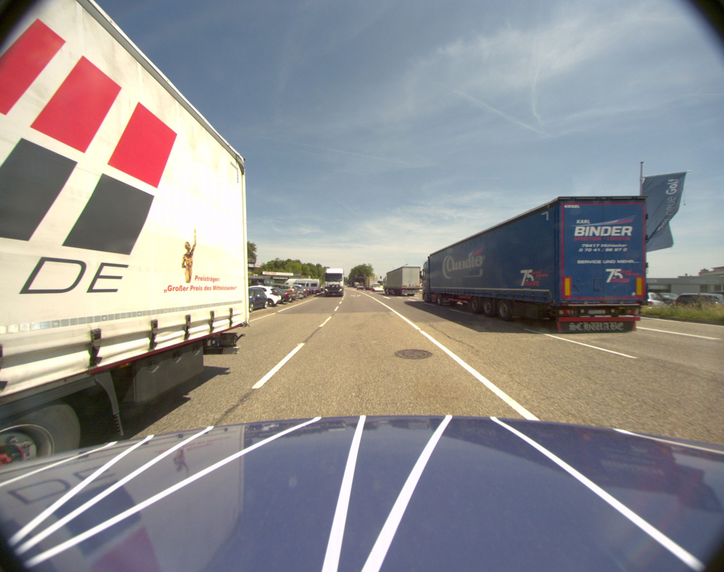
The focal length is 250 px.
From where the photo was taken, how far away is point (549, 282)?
7.75 m

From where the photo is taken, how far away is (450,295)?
57.6 feet

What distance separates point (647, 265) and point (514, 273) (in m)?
3.34

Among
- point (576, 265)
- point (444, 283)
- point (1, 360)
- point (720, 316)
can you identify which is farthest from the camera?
point (444, 283)

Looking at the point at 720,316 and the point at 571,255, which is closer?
the point at 571,255

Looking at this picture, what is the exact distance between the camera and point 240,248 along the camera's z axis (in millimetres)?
4567

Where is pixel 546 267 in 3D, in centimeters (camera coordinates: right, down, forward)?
(563, -64, 781)

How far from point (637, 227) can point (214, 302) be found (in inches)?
400

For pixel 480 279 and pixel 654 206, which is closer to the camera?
pixel 654 206

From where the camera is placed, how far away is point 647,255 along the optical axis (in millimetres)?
6794

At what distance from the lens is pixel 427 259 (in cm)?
2266

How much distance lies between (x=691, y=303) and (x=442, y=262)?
1108cm

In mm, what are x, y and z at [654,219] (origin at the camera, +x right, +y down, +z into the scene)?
(7755, -1836, 6784)

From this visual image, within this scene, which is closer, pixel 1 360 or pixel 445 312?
pixel 1 360

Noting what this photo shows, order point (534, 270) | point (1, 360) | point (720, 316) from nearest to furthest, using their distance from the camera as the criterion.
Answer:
point (1, 360), point (534, 270), point (720, 316)

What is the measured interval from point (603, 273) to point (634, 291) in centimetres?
105

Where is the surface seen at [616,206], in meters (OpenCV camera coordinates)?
(6.71, -2.17, 6.73)

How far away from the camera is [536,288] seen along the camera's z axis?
27.2 feet

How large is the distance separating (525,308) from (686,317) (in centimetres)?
688

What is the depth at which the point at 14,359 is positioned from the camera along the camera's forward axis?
1543 mm

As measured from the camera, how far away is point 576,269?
6.76 m

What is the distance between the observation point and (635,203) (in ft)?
22.0

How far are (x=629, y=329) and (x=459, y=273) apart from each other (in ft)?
26.8
